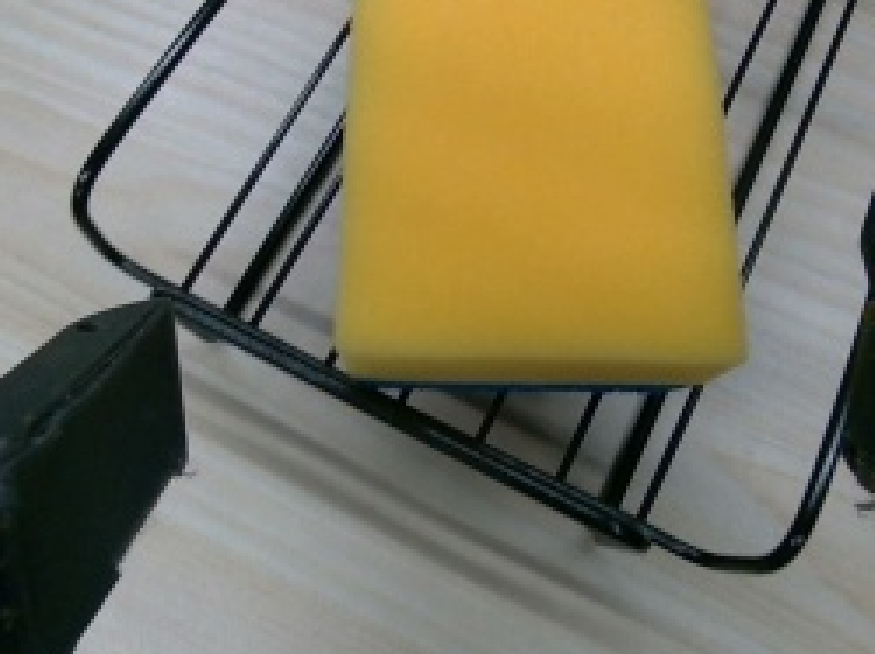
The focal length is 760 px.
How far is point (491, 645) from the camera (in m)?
0.173
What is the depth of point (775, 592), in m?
0.176
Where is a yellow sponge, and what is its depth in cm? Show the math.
Position in the image: (540, 253)
Edge pixels: (348, 124), (719, 124)
Size in the image = 719 - 348 = 371 px
True size ~ 6.8 cm
Distance = focal length * true size / size in the image = 760 * 6.8 / 371 = 13.9 cm
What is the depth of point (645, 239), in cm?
13.1
